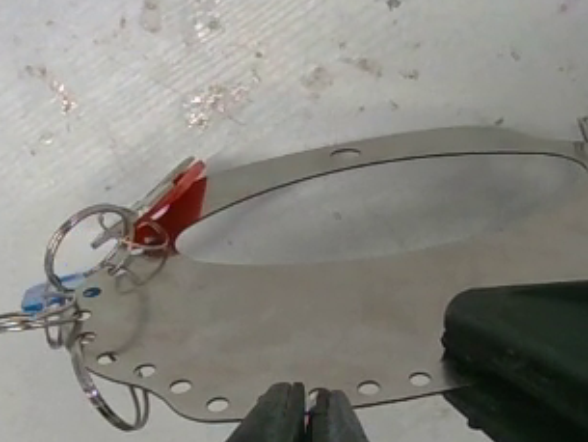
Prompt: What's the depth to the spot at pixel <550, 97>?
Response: 26.9cm

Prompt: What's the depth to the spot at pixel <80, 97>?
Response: 28.0cm

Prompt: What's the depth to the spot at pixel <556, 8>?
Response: 26.5cm

